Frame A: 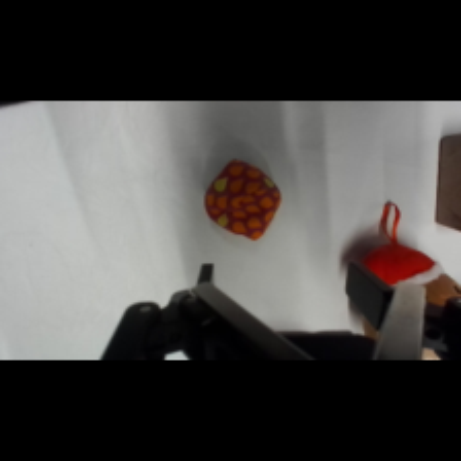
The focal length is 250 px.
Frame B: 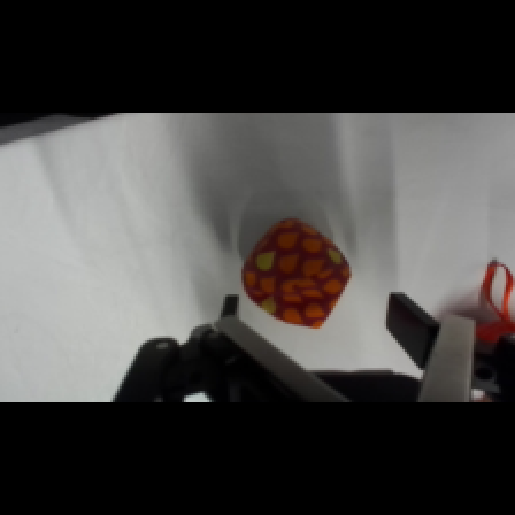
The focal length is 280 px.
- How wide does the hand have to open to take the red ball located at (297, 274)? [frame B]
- That'd be about 2.3in.
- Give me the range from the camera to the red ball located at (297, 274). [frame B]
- That's 6.2in.
